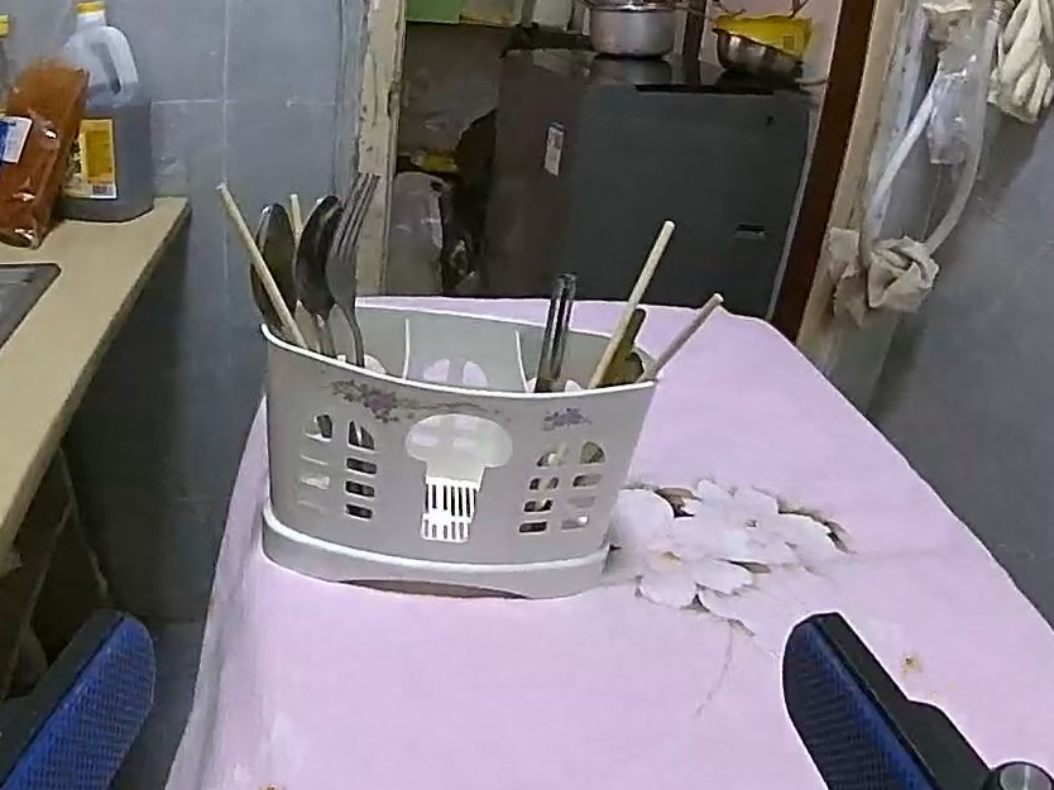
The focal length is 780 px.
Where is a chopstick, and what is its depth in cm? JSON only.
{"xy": [288, 325], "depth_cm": 34.7}
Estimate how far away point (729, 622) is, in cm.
38.7
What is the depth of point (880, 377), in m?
1.175
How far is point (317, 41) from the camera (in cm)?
83.4
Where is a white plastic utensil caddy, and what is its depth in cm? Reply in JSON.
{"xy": [435, 468], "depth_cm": 35.4}
